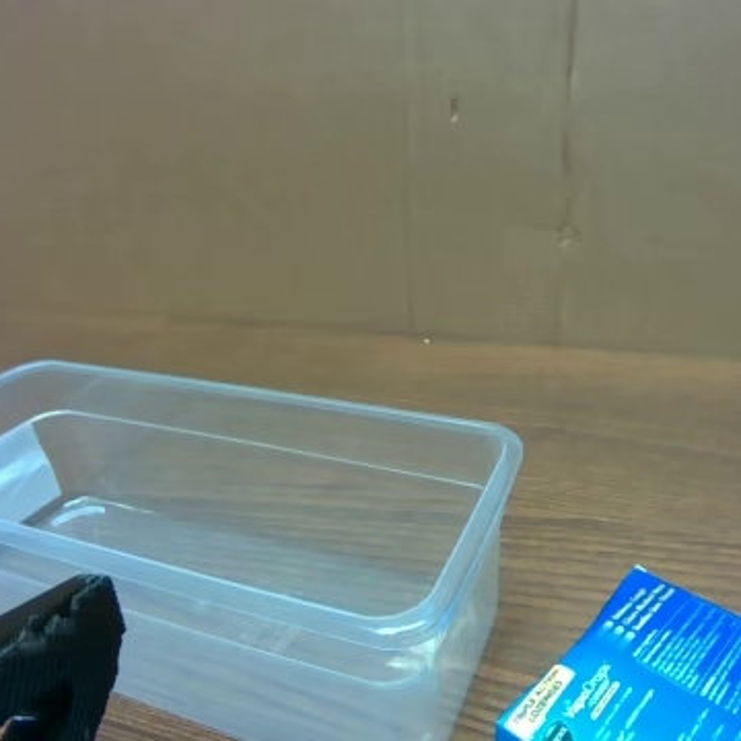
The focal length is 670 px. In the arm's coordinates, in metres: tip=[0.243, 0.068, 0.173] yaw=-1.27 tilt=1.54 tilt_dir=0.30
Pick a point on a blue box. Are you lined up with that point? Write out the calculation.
Blue box: pixel (641, 669)
Going straight down, the gripper lands: below the image
Offset right in the image ≈ 0.076 m
Offset up in the image ≈ 0.117 m
Image right, in the arm's axes = (cos(yaw), sin(yaw)) = (cos(-1.27), sin(-1.27)) = (0.296, -0.955)
Image up, in the arm's axes = (-sin(yaw), cos(yaw)) = (0.955, 0.296)
Move = offset right * image right + offset up * image up = 0.076 * (0.296, -0.955) + 0.117 * (0.955, 0.296) = (0.134, -0.038) m
Target = tip + move = (0.243, 0.068) + (0.134, -0.038) = (0.377, 0.030) m
Length of the move = sqrt(0.134^2 + (-0.038)^2) = 0.139 m
Lined up (within 0.02 m)? 0.139 >= 0.02, so no
